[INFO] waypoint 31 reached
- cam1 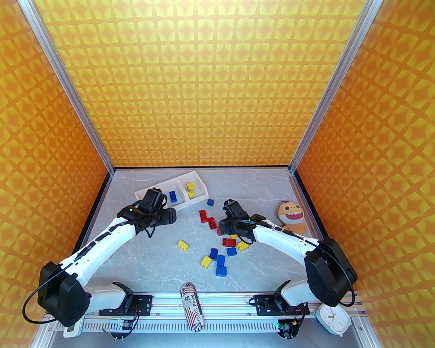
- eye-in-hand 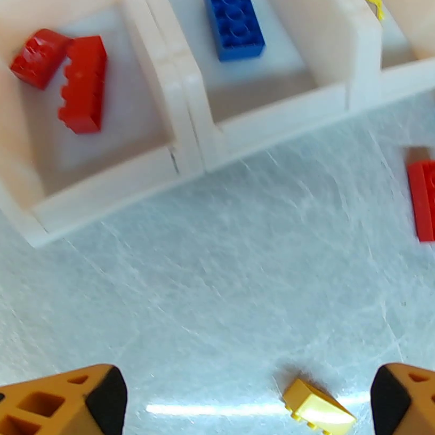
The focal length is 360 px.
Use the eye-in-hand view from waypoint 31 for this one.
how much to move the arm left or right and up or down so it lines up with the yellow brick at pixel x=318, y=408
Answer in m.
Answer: 0.061 metres right, 0.136 metres down
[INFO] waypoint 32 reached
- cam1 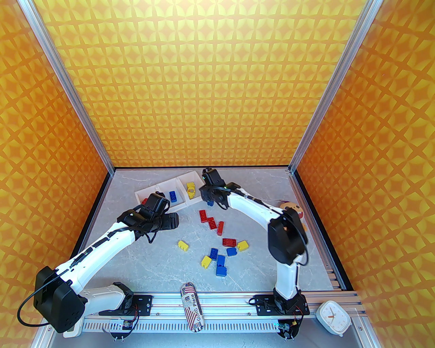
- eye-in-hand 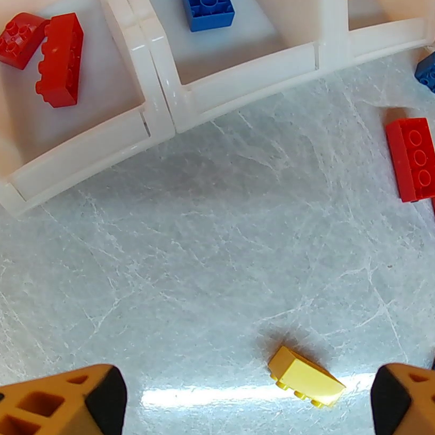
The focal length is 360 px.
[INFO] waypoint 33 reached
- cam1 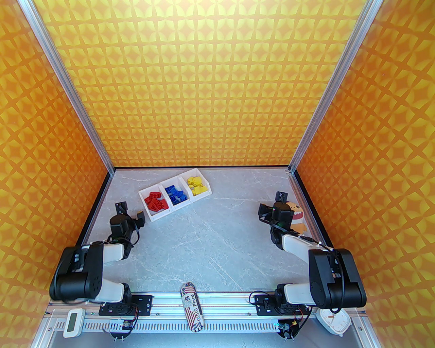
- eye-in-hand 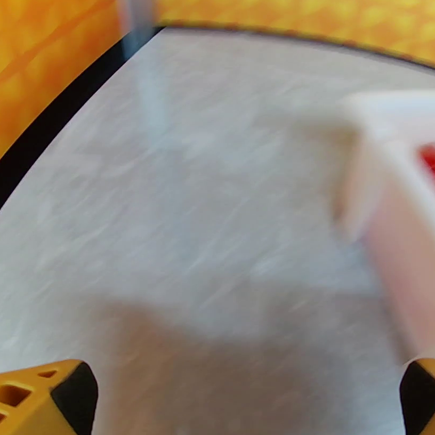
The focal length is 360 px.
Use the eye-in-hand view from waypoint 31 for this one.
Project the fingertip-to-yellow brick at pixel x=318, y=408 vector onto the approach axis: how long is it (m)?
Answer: around 0.059 metres
